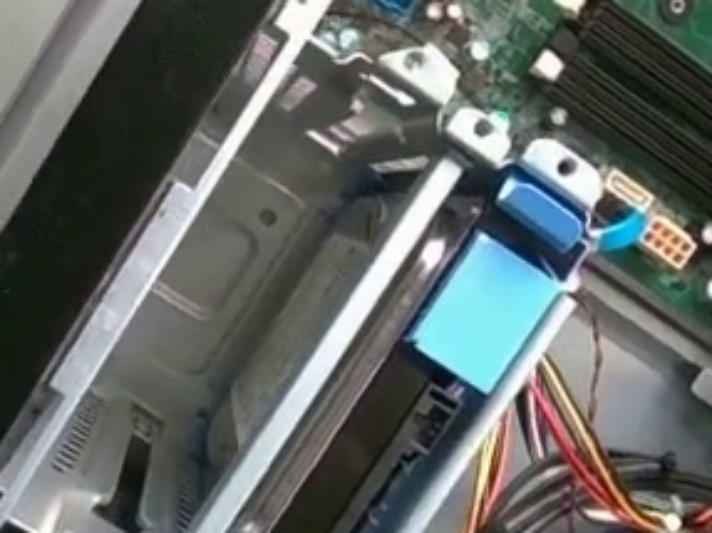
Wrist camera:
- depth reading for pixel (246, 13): 0.172 m.
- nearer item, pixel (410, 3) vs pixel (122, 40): Pixel (122, 40).
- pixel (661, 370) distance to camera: 0.374 m.
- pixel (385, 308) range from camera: 0.206 m.
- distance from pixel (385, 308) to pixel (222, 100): 0.056 m.
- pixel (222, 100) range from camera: 0.179 m.
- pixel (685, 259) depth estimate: 0.347 m.
